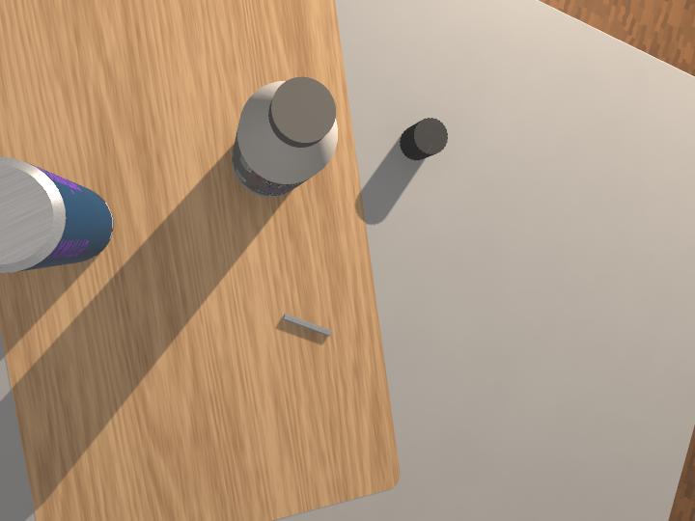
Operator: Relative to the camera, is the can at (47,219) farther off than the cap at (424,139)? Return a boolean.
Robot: False
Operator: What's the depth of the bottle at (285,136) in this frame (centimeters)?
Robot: I'd say 24.6 centimeters.
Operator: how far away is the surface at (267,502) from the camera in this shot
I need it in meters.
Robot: About 0.411 meters.
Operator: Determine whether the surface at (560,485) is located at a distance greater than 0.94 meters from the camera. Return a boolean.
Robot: False
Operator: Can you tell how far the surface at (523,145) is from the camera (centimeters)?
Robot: It's 45.4 centimeters away.
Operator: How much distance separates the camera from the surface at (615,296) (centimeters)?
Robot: That's 48.1 centimeters.
